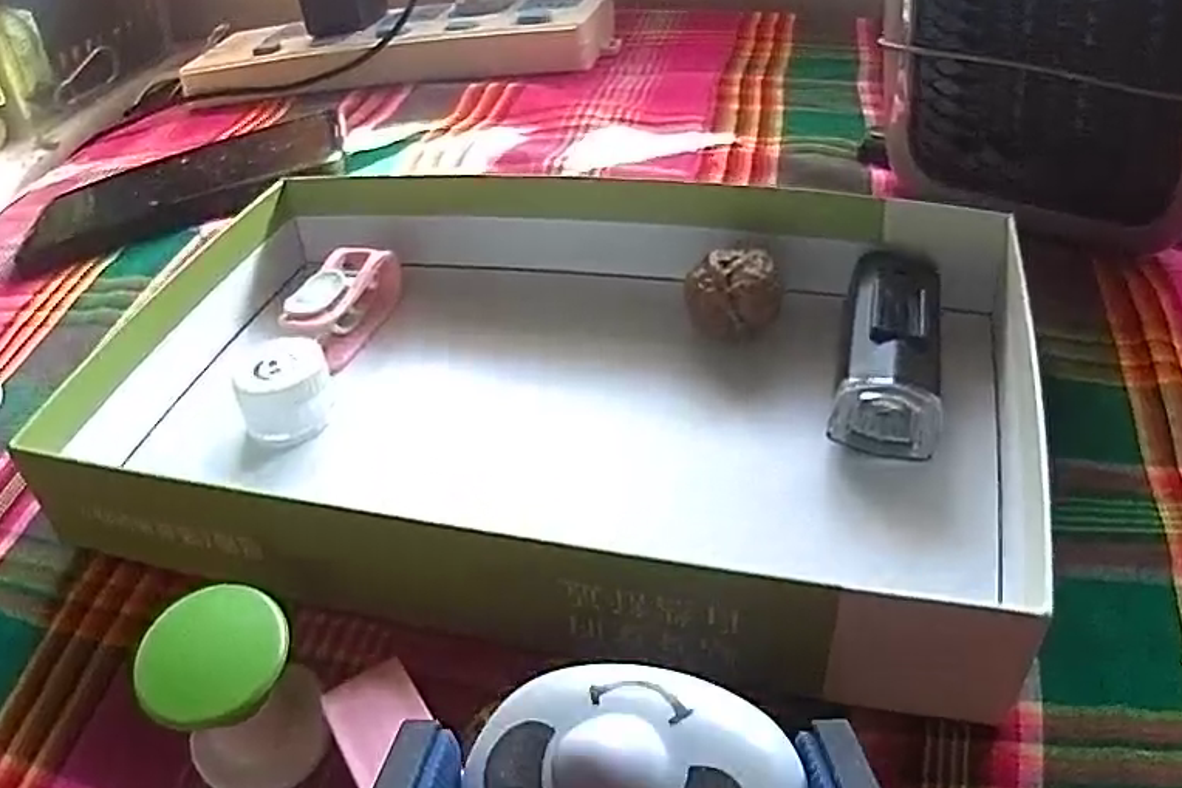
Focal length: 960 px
Splitting the image with a vertical line between the pink clip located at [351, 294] and the walnut, is the walnut in the right or left part? -> Right
Going sideways from the left border of the picture to the pink clip, would the path cross the walnut's horizontal position? -> No
